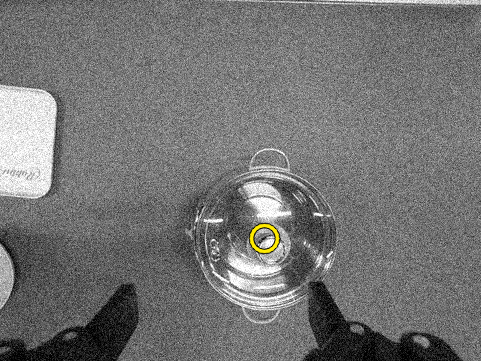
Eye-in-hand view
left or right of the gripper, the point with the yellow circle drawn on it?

right

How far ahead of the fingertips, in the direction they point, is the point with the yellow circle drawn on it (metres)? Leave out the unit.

0.274

